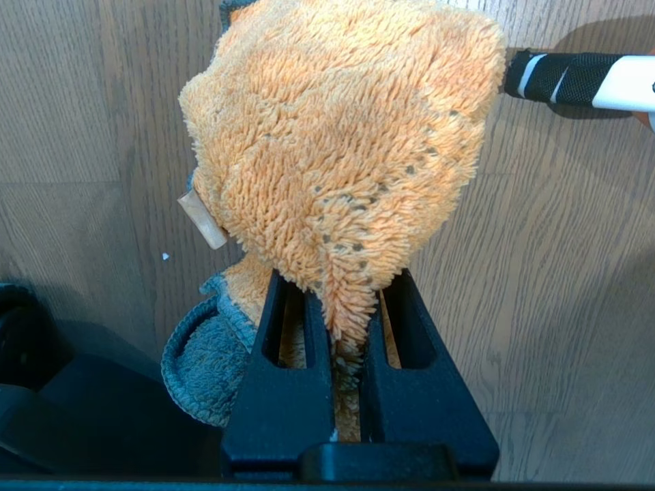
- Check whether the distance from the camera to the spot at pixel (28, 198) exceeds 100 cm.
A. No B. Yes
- A.
